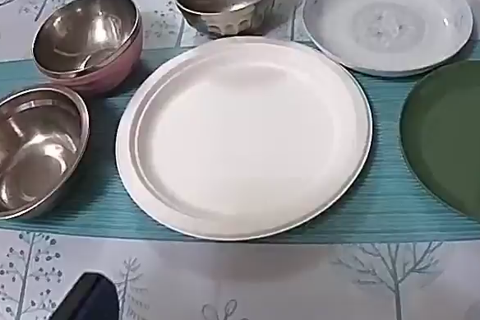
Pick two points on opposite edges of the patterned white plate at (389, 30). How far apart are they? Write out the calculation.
Physical span ≈ 17.9 cm
Opposite edges: (305, 27), (473, 13)
Span in pixels = √((473 − 305)² + (27 − 13)²) = 169 px
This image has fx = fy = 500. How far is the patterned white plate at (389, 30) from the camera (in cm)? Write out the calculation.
Depth = focal length × physical span / span in pixels = 500 × 17.9 / 169 = 53.0 cm
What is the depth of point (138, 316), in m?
0.359
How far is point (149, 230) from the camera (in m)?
0.404
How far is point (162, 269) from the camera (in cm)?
38.2
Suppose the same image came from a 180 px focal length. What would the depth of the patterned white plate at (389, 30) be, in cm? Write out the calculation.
Depth = focal length × physical span / span in pixels = 180 × 17.9 / 169 = 19.1 cm
